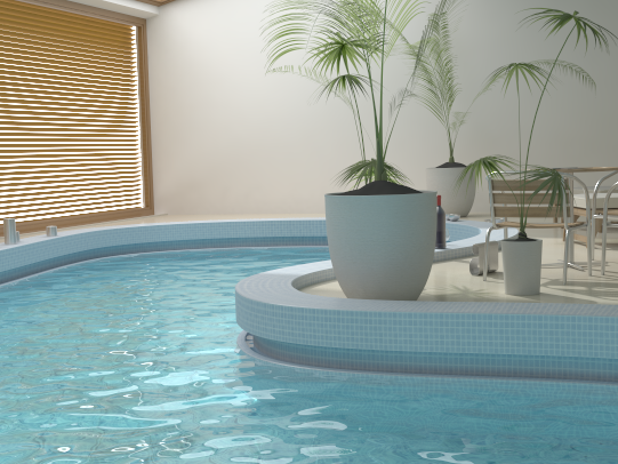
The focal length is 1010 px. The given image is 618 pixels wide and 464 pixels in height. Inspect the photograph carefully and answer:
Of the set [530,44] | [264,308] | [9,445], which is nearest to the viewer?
[9,445]

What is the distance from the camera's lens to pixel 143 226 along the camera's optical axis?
12.1 m

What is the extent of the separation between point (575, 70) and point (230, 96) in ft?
17.1

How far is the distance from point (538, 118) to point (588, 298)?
8.20 metres

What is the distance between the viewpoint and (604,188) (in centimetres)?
1046

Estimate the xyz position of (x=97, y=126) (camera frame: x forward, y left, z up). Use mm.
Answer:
(14675, 3068, 1533)

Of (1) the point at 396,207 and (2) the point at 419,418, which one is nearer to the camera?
(2) the point at 419,418

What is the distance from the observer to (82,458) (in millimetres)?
3891

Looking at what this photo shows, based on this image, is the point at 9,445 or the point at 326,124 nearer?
the point at 9,445

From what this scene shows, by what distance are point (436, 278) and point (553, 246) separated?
2.38 m

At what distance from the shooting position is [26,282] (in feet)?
31.5

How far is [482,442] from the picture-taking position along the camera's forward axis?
3964 mm

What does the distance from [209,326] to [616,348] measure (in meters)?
2.94

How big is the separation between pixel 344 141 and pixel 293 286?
8.35 meters

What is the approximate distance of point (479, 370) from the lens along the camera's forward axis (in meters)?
5.14

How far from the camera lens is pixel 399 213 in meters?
5.65

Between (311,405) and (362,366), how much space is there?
30.1 inches

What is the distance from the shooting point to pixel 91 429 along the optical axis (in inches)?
170

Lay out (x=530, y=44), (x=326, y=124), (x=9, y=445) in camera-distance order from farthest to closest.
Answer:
(x=326, y=124), (x=530, y=44), (x=9, y=445)

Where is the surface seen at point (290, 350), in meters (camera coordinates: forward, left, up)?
(5.60, 0.10, -0.65)

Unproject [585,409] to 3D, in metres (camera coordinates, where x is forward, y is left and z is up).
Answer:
(4.42, -1.20, -0.77)

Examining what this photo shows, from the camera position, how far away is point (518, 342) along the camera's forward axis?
4972 mm
